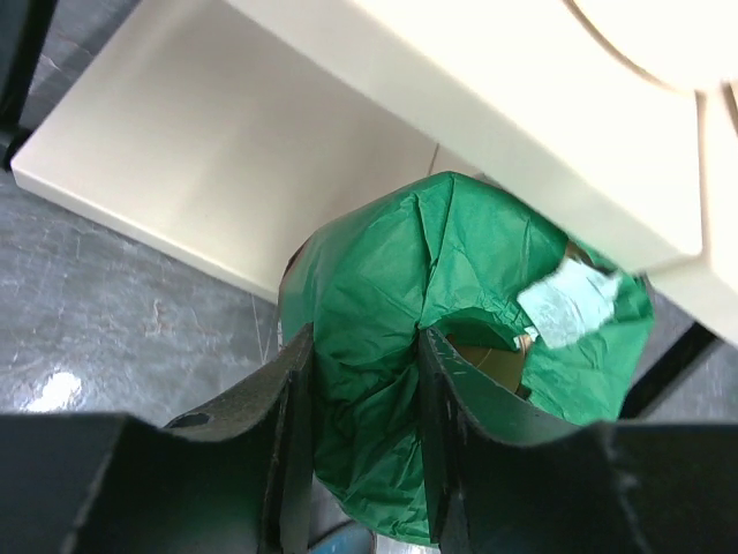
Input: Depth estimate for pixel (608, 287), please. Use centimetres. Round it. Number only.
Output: 14
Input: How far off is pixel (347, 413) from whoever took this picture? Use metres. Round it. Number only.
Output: 0.13
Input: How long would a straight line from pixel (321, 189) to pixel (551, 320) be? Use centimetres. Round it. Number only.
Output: 22
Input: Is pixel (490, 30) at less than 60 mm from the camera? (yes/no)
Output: no
